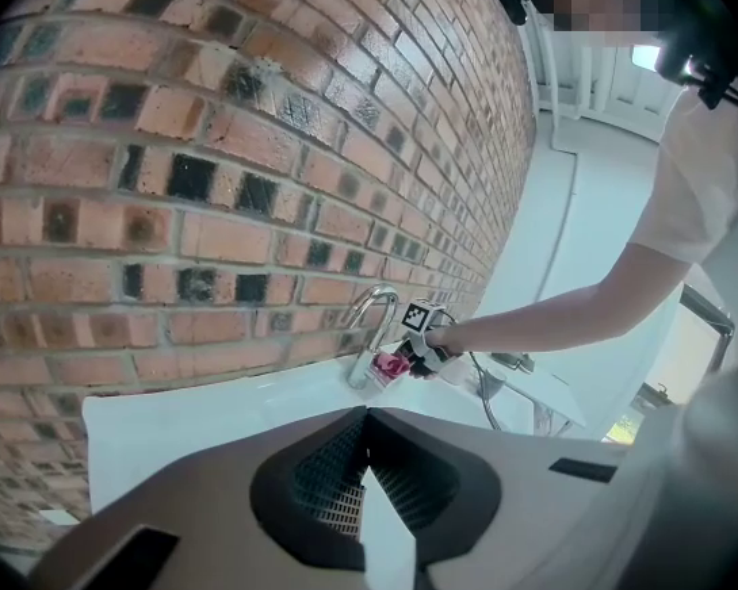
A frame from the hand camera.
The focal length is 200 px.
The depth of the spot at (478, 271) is 108.3 cm.
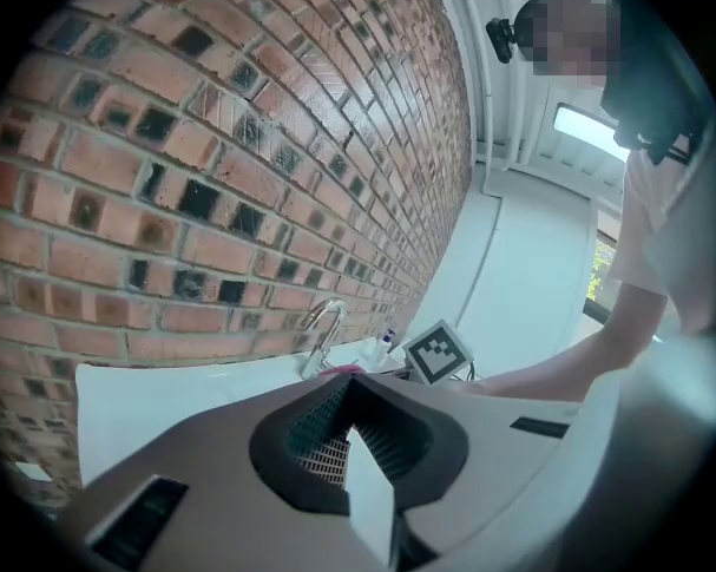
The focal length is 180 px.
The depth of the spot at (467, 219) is 153.7 cm.
